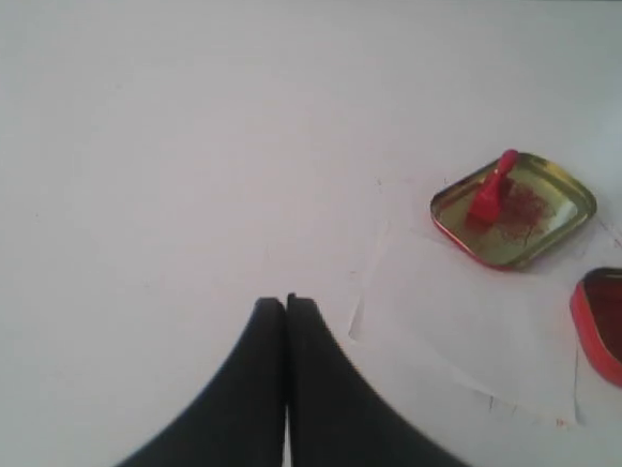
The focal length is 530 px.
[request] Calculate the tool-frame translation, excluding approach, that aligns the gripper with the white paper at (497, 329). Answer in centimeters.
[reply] right: 14.4 centimetres, down: 13.5 centimetres
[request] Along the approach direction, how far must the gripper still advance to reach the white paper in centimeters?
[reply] approx. 19.8 centimetres
